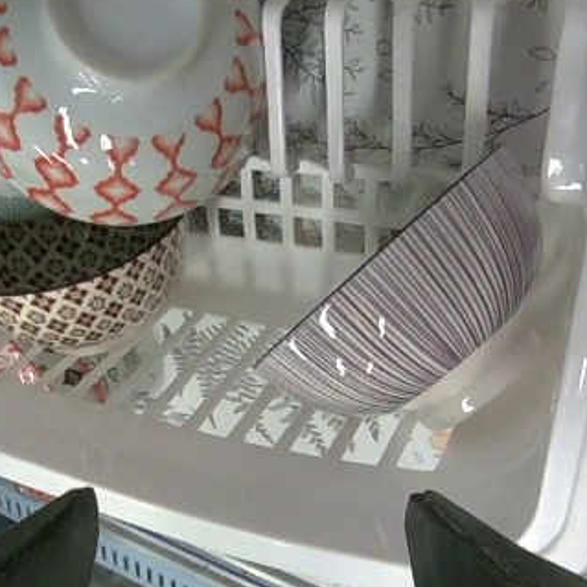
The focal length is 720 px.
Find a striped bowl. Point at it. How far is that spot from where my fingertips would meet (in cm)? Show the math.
Where the fingertips would meet: at (243, 454), depth ≈ 14.9 cm
Striped bowl: at (451, 280), depth ≈ 20.7 cm
Ahead = object depth - fingertip depth = 20.7 - 14.9 = 5.8 cm
Right of the fingertips ≈ 5.9 cm
Down from the fingertips ≈ -4.3 cm
Distance = sqrt(ahead^2 + right^2 + down^2) = sqrt(5.8^2 + 5.9^2 + (-4.3)^2) = 9.3 cm
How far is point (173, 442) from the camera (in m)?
0.270
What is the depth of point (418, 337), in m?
0.211
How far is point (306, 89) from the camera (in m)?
0.304
